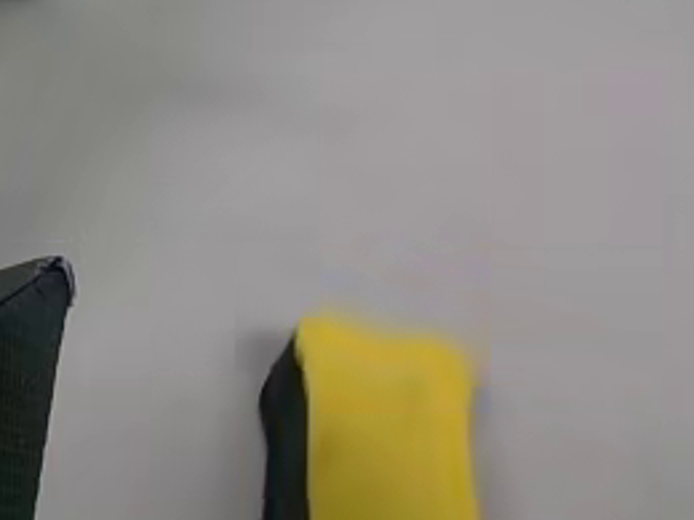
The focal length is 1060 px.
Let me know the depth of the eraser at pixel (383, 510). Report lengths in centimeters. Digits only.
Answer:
18.0
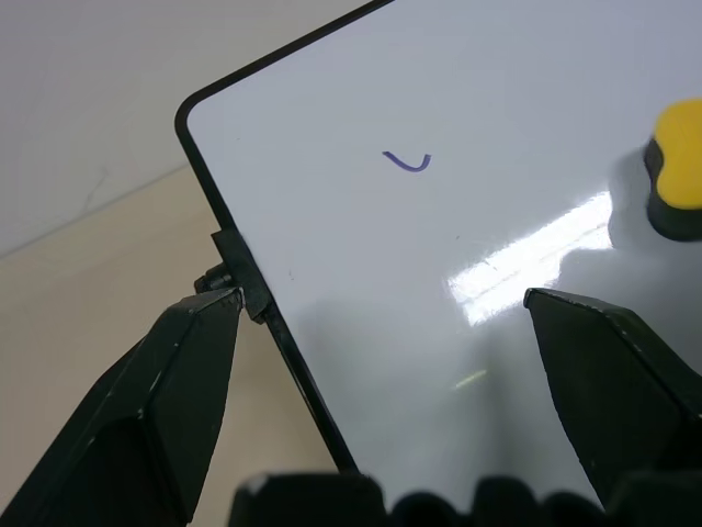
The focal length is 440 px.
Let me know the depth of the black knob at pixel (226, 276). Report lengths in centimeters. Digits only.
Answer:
14.1
